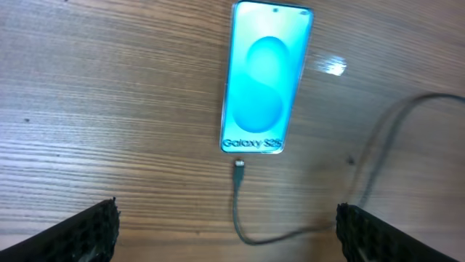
1. Before grasping the phone at pixel column 272, row 25, should you move the gripper right?
yep
2. What depth does the camera see the phone at pixel column 272, row 25 at, in centimeters?
20
3. which way in the cam pic up or down so the jaws face the phone at pixel column 272, row 25
up
